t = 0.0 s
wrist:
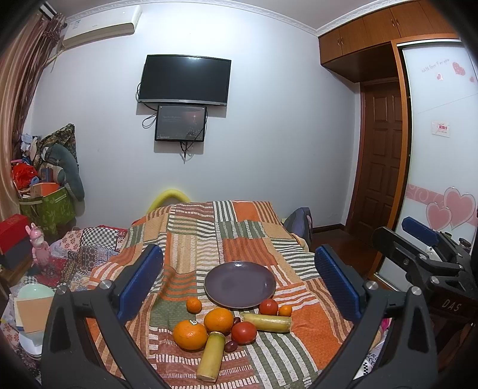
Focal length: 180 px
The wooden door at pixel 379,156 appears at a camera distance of 164 centimeters.
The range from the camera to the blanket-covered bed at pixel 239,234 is 73 centimeters.
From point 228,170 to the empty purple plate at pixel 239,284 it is 121 centimeters.
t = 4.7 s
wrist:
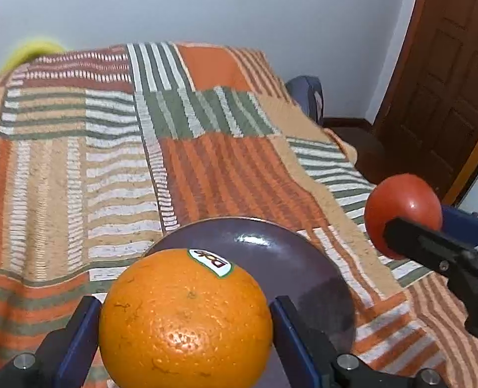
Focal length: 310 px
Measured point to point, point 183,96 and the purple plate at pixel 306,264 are 33 centimeters apart.
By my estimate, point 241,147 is 42 centimeters from the camera.
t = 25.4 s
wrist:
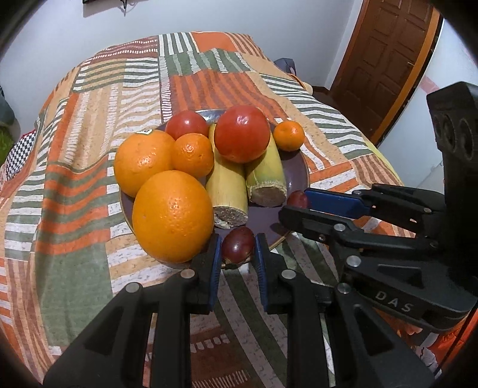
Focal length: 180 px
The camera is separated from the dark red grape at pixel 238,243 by 11 centimeters.
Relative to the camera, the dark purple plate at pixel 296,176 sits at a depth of 18 centimeters.
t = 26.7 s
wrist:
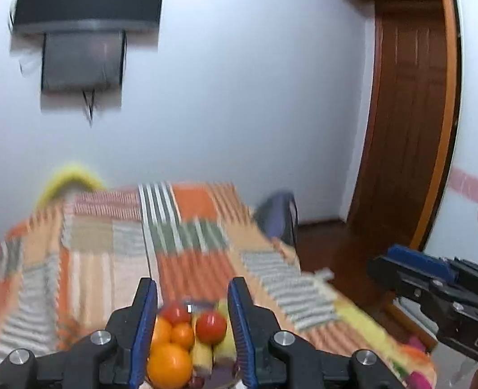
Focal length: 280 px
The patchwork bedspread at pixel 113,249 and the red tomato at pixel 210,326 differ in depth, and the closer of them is the red tomato.
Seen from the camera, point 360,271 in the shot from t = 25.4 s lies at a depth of 6 centimeters.
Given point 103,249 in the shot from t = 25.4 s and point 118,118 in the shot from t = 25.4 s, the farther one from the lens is point 118,118 in the shot from t = 25.4 s.
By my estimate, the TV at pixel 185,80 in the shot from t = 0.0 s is 122 centimeters from the camera.
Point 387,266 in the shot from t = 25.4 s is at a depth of 6 centimeters.
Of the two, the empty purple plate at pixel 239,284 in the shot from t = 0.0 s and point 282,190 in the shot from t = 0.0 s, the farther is point 282,190 in the shot from t = 0.0 s.
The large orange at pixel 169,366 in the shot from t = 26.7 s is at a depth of 28 centimeters.
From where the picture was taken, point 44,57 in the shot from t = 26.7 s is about 90 centimeters away.
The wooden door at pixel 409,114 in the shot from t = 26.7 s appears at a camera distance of 174 centimeters.
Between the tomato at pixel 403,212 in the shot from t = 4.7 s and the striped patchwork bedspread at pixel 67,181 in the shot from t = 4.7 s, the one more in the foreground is the tomato.
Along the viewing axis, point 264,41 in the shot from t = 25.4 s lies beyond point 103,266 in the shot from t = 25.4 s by 95 centimeters.
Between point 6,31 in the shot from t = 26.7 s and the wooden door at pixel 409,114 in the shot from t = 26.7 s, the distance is 255 centimeters.
